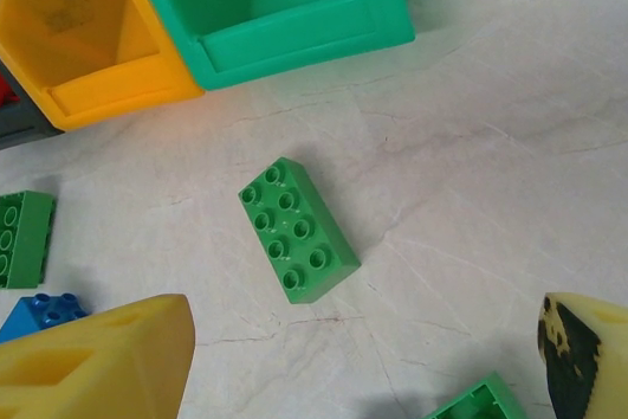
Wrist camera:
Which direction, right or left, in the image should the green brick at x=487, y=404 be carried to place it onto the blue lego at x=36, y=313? left
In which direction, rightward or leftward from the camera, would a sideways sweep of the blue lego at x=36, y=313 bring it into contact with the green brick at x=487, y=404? rightward
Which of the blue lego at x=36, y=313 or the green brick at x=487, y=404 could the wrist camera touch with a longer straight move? the blue lego
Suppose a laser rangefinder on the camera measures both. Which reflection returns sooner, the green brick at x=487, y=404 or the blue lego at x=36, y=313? the green brick
